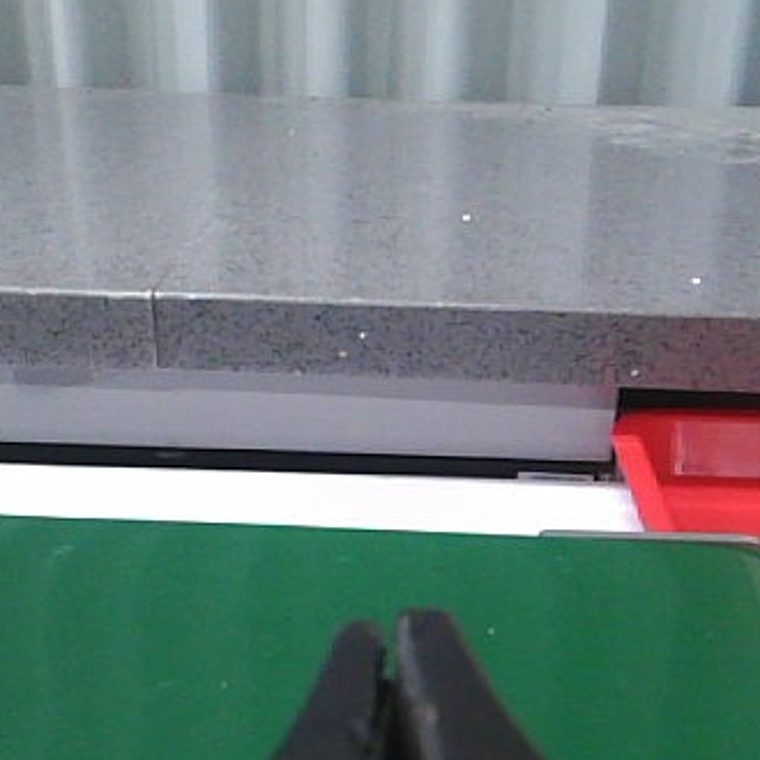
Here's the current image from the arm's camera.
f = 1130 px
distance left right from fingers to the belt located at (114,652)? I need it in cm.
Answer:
The arm's lateral step to align the jaws with the belt located at (114,652) is 8.0 cm left.
